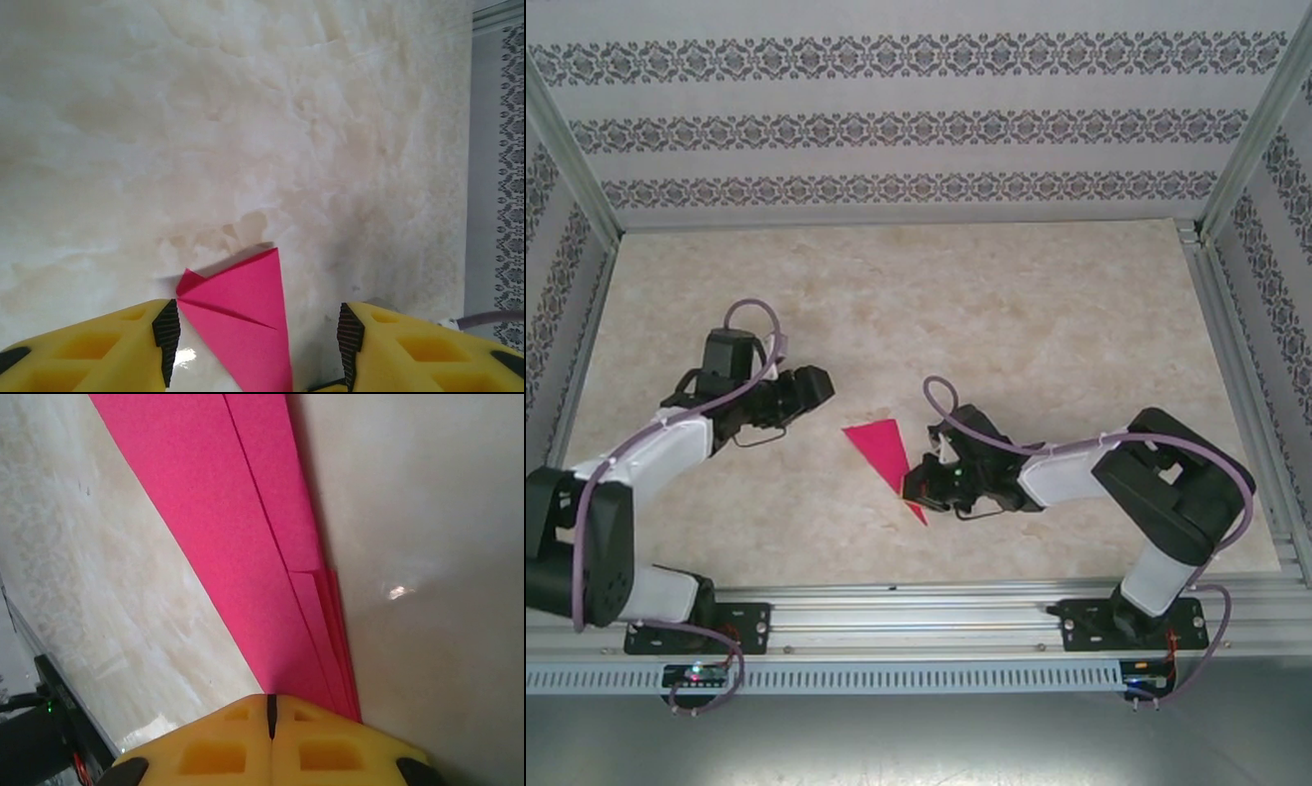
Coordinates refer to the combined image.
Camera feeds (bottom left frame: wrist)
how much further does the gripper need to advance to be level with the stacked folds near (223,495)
0.011m
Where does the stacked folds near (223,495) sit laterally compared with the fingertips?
left: 0.011m
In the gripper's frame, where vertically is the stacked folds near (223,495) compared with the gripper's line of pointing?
up: 0.051m
